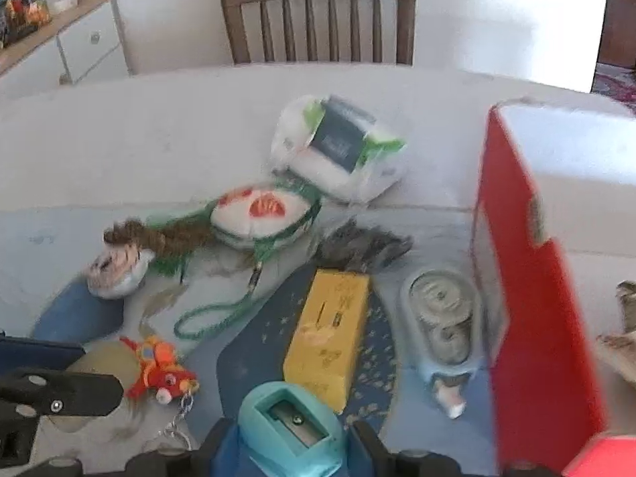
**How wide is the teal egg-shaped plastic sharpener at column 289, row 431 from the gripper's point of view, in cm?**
3.4 cm

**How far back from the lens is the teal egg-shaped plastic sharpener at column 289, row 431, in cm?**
14.2 cm

